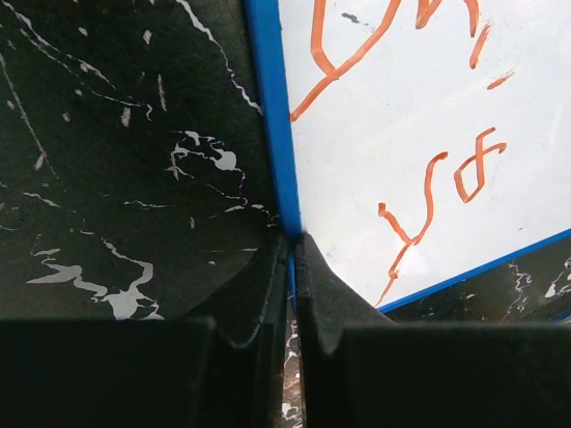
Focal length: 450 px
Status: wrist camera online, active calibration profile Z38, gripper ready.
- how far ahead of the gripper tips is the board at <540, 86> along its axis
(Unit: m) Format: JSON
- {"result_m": 0.031}
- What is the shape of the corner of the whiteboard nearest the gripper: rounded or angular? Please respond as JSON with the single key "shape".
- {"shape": "angular"}
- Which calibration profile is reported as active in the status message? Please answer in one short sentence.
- The active calibration profile is Z38.
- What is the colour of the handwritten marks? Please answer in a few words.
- The marks are orange.
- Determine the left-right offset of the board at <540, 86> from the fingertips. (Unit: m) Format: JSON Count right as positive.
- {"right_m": 0.079}
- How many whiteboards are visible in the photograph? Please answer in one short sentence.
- There is one whiteboard visible.
